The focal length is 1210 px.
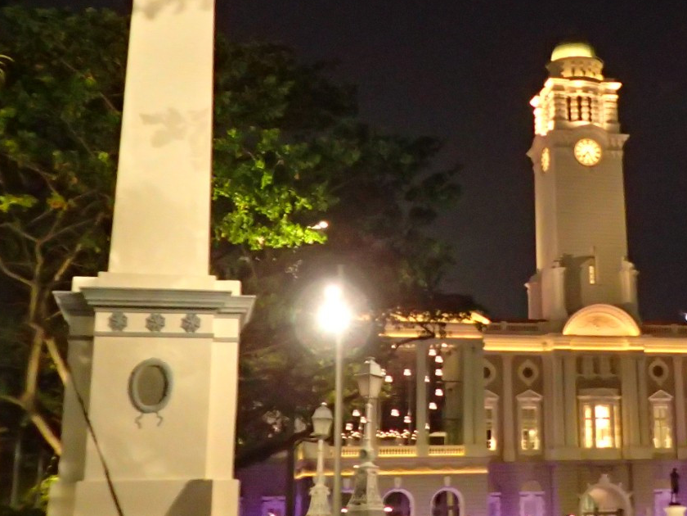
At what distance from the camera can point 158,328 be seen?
1973 centimetres

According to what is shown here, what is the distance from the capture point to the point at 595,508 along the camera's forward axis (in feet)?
210

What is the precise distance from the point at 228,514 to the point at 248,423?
710 inches

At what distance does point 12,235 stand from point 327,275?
23.7ft

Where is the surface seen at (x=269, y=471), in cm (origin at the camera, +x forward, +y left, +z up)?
(6335, 359, -1074)

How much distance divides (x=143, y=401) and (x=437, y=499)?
4611 centimetres

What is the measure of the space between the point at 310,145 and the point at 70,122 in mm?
4896

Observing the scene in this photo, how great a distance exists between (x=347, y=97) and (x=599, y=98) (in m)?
46.2

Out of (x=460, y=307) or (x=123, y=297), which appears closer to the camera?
(x=123, y=297)

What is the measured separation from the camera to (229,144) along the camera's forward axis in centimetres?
2365

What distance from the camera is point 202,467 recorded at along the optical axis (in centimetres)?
1954

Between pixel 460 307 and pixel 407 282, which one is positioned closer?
pixel 407 282

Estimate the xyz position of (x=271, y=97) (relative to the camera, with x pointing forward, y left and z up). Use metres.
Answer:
(25.22, 1.46, 3.30)

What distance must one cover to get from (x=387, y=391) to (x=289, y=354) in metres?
19.5

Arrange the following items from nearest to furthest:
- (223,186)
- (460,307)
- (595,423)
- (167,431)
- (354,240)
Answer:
(167,431) → (223,186) → (354,240) → (460,307) → (595,423)

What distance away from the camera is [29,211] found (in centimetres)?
2578

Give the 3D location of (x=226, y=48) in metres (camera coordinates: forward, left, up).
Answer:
(26.18, 2.44, 4.46)

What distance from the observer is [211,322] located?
1997cm

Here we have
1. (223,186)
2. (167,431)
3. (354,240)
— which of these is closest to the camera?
(167,431)

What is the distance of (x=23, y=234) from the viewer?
24.3 m

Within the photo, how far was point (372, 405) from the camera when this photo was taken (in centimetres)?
1898

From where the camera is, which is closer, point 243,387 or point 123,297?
point 123,297

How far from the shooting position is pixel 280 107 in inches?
996
